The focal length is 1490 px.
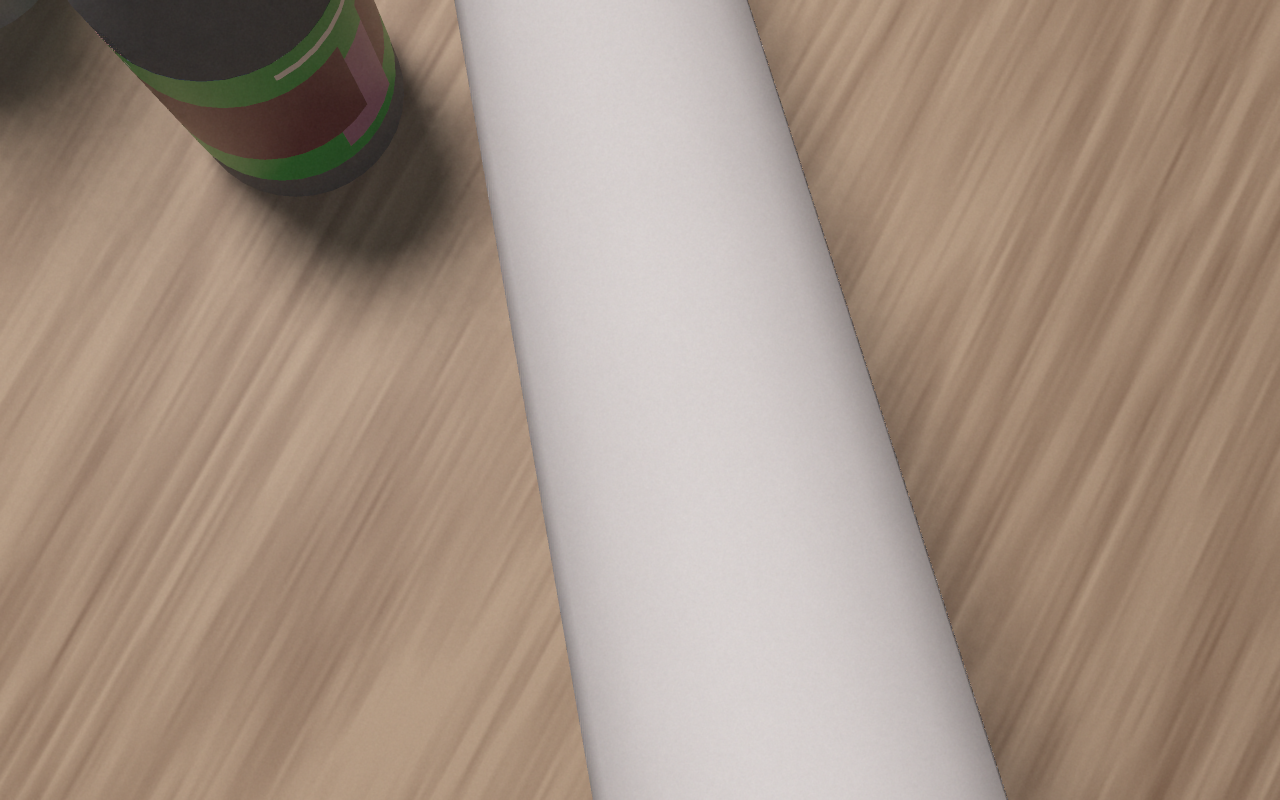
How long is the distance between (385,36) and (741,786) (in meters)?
0.245

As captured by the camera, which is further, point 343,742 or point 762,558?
point 343,742

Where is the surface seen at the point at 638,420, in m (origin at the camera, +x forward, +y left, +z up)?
(0.161, 0.000, -0.002)

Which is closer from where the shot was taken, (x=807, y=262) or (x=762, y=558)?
(x=762, y=558)

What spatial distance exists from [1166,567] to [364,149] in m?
0.216

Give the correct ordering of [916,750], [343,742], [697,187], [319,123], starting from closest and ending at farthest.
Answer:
[916,750] → [697,187] → [319,123] → [343,742]

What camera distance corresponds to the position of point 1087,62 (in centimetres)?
37.3

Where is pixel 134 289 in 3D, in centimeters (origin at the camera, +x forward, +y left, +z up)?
(36.3, 12.3, 2.7)

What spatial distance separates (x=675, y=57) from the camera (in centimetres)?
18.8

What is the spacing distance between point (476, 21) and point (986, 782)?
4.85 inches

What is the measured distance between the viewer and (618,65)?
0.187 metres

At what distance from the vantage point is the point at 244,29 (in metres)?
0.268

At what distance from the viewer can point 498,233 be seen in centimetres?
19.7

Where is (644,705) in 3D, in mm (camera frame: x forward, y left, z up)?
(147, 0, -30)

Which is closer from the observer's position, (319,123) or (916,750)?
(916,750)

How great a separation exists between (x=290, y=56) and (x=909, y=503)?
0.174 meters

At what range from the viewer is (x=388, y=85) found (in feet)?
1.140

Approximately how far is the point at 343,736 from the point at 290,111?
0.474 ft

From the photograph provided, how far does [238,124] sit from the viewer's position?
1.014 feet

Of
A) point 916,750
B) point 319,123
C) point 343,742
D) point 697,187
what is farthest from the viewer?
point 343,742

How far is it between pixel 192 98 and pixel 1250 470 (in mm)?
257

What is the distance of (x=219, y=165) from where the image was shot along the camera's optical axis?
1.204 feet

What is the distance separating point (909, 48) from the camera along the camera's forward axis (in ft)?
1.224
